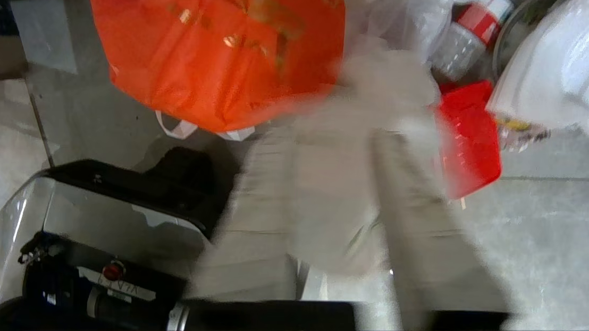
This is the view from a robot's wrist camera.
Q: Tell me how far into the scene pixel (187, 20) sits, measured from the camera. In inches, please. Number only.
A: 12.4
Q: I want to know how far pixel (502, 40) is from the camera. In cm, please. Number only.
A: 45.1
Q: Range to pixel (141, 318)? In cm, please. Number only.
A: 53.2
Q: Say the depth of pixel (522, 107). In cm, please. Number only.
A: 42.8
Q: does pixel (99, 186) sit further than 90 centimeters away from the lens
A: no
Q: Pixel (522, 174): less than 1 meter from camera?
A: yes
